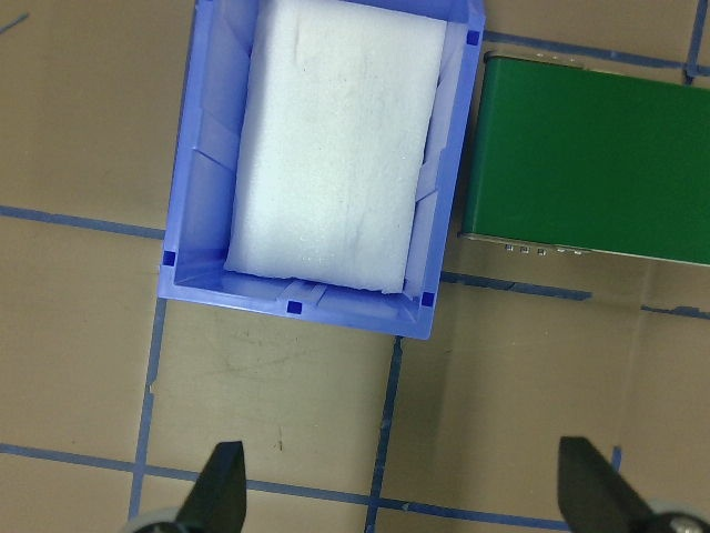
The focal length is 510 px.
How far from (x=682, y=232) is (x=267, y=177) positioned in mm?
368

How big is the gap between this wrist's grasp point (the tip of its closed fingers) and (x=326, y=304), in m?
0.237

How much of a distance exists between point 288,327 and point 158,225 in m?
0.163

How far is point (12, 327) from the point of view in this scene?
511 mm

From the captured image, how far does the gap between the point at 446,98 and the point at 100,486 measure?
1.641ft

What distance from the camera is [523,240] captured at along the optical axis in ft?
1.441

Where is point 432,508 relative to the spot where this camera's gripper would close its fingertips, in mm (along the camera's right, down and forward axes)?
(63, 188, 366)

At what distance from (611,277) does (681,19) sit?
26.2 centimetres

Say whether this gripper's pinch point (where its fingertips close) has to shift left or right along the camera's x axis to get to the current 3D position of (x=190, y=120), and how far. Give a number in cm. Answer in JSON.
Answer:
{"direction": "left", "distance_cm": 13.2}

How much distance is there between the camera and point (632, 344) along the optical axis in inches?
20.50

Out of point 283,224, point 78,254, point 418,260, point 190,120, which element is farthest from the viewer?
point 78,254

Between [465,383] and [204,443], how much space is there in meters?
0.270

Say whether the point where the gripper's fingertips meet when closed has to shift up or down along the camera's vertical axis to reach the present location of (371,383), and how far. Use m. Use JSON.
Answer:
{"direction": "down", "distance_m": 0.059}

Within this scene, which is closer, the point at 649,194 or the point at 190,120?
the point at 190,120

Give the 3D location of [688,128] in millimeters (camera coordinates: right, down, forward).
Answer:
(283, -120, 439)

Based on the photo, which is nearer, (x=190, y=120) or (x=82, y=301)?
(x=190, y=120)

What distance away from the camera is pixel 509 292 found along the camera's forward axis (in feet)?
1.691

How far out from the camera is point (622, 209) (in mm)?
440

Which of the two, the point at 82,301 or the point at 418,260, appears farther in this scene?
the point at 82,301

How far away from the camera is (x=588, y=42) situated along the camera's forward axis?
1.651ft

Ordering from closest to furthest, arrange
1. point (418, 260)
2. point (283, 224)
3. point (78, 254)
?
point (418, 260) < point (283, 224) < point (78, 254)

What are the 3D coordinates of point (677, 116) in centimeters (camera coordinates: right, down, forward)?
(27.3, -13.0, 43.8)

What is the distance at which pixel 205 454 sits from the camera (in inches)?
20.50

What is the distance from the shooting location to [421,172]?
0.466 m

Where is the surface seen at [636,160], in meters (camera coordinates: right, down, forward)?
(0.238, -0.092, 0.439)

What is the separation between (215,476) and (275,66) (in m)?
0.419

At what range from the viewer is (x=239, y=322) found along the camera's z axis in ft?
1.685
